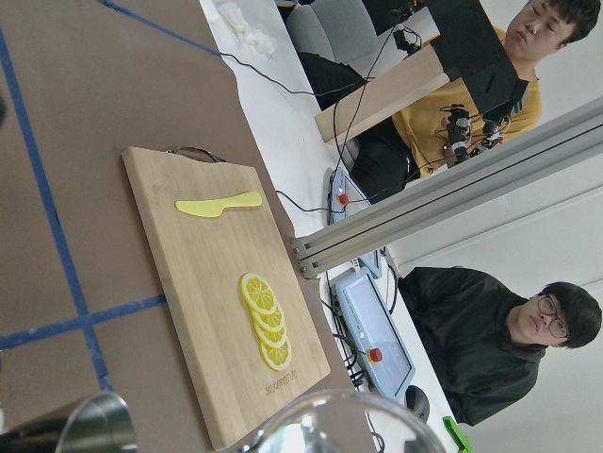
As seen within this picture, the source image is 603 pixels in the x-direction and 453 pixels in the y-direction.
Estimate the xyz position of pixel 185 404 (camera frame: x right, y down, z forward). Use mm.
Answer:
(-114, 174, 422)

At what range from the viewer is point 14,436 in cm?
14.3

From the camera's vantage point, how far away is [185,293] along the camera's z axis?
458mm

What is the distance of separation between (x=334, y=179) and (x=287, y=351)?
2.365 feet

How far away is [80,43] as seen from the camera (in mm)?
506

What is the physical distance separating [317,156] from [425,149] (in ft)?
1.907

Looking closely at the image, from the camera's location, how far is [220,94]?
727mm

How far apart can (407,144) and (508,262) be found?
110.2cm

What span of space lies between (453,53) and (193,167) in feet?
2.971

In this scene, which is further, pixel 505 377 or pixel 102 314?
pixel 505 377

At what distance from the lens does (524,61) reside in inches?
53.80

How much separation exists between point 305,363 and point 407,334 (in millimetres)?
758

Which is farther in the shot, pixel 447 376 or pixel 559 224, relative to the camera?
pixel 559 224

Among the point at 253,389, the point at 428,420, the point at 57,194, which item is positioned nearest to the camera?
the point at 57,194

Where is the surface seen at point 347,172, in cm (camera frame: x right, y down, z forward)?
(14.0, -16.6, 137.1)

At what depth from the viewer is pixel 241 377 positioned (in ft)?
1.559

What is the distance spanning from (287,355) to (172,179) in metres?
0.259

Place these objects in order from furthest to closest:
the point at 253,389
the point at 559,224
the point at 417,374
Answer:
the point at 559,224
the point at 417,374
the point at 253,389

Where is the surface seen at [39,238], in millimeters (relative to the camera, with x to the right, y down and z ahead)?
(-224, 11, 370)

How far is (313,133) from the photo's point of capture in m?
1.306

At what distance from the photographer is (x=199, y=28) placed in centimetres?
76.1

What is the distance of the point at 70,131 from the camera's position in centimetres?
44.3

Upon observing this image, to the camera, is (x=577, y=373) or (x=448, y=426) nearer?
(x=448, y=426)
